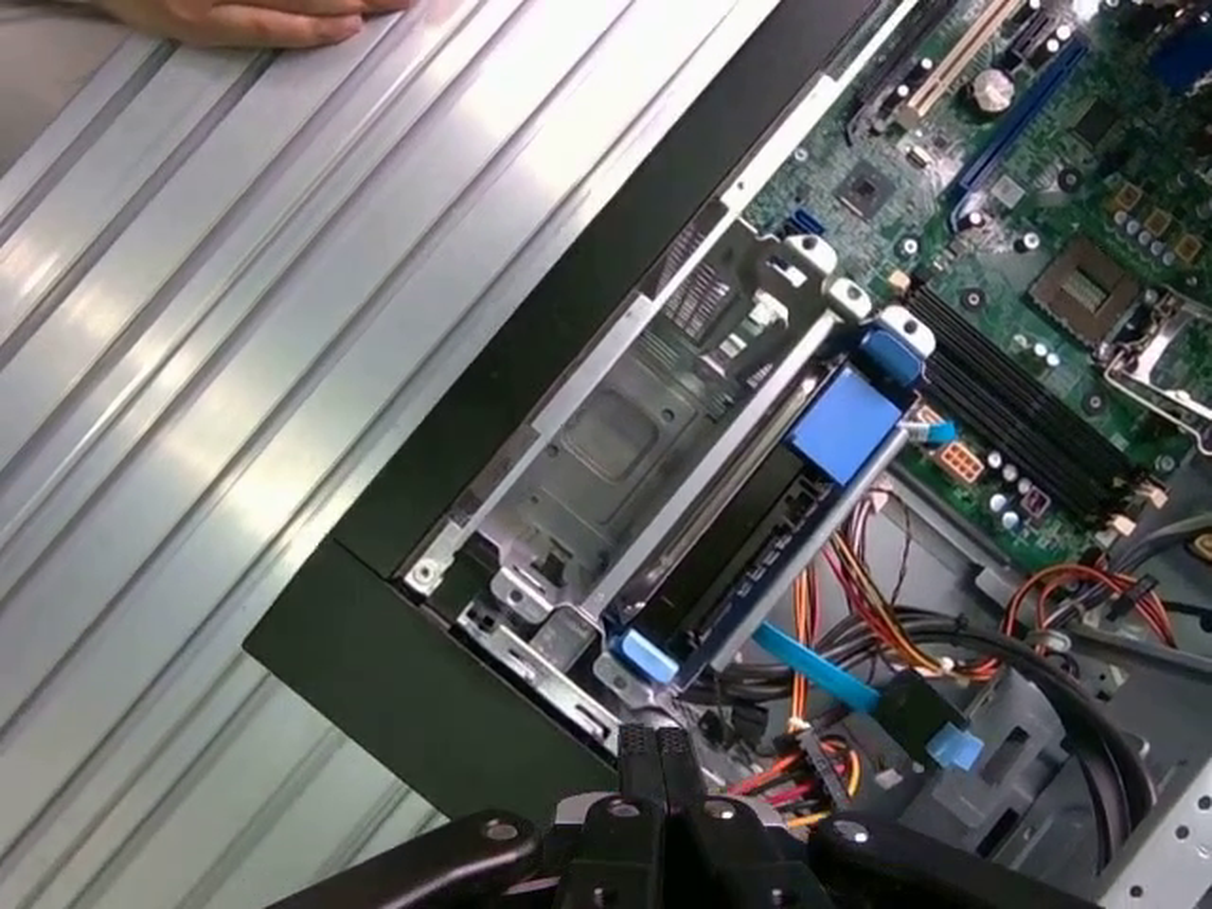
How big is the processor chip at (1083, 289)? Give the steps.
Real size ≈ 4.1 cm
Endpoints: (1053, 262), (1118, 320)
Apparent size = √((1118 − 1053)² + (320 − 262)²) = 87 px
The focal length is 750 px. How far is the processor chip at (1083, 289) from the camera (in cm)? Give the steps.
Distance = focal length × real size / apparent size = 750 × 4.1 / 87 = 35.3 cm
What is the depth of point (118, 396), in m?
0.354
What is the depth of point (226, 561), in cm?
35.5
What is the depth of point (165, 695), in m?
0.352
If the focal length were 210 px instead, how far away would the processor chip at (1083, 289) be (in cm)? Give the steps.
Distance = focal length × real size / apparent size = 210 × 4.1 / 87 = 9.9 cm
